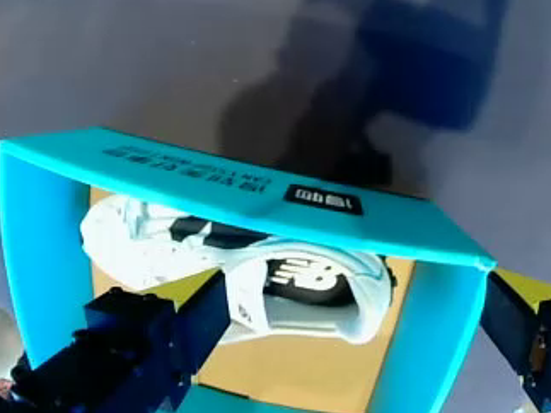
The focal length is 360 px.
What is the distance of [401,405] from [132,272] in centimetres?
26.9

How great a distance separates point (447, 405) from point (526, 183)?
314mm

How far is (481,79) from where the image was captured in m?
0.286

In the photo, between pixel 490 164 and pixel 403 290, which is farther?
pixel 403 290

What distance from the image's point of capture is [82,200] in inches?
14.55

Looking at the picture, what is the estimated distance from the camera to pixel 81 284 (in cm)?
38.5

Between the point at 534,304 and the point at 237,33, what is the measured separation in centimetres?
32.0

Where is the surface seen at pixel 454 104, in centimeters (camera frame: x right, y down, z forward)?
(16.6, -9.3, 29.7)

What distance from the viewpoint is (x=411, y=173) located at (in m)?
0.321

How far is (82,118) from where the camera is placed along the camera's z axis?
35.9 cm

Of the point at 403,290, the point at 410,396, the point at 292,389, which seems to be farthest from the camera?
the point at 292,389

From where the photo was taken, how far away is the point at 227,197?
23.2cm

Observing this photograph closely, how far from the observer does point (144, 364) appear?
0.069 metres

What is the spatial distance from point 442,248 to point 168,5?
32.9cm

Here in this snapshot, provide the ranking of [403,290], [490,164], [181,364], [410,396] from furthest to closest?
[403,290], [490,164], [410,396], [181,364]

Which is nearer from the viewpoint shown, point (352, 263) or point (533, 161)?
point (352, 263)

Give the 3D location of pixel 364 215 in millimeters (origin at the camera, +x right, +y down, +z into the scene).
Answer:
(61, 7, 246)

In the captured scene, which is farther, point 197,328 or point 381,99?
point 381,99

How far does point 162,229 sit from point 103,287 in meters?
0.183

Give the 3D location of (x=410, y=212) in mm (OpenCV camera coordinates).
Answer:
(106, 7, 274)

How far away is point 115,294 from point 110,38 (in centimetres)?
33.9

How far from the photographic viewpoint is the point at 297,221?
214 millimetres

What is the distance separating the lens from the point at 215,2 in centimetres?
30.6
